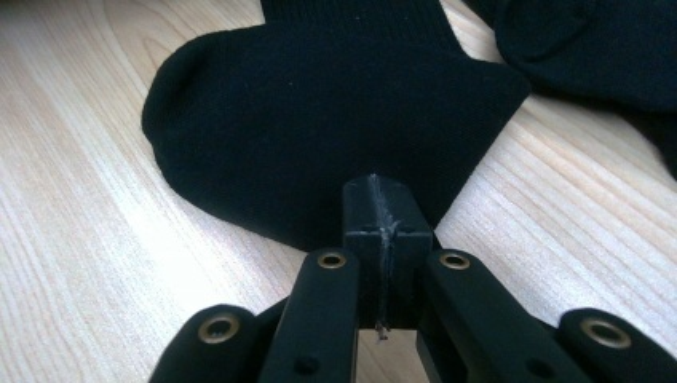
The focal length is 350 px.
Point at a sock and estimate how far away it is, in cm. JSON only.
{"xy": [292, 107], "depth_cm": 11.1}
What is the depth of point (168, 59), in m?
0.12
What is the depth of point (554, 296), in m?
0.10
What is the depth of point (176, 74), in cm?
12.1
